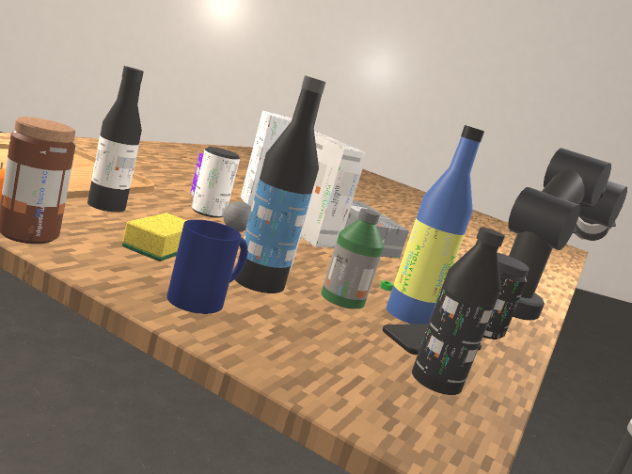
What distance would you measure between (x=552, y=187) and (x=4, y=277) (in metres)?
1.877

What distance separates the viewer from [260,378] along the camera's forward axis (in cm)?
60.2

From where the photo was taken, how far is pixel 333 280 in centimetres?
85.3

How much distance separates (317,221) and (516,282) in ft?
1.311

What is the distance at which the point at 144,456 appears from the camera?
4.710 feet

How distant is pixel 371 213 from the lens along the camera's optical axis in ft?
2.749

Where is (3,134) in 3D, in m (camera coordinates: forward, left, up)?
(1.259, 0.654, 0.216)

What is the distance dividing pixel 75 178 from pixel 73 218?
0.222 m

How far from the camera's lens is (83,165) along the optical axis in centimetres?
119.1

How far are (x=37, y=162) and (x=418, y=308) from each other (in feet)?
1.792

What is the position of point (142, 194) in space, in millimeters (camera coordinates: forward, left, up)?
(1122, 328, 81)

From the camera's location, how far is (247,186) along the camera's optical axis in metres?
1.278

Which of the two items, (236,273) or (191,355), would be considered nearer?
(191,355)

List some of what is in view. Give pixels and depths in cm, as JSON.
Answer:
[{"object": "jar", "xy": [36, 181], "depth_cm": 73.6}, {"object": "sponge", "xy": [154, 236], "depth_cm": 82.1}, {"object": "bottle", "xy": [354, 262], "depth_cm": 83.4}]

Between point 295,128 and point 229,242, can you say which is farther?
point 295,128

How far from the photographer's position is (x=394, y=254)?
1.189 meters

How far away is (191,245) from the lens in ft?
2.247

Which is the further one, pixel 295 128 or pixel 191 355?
pixel 295 128
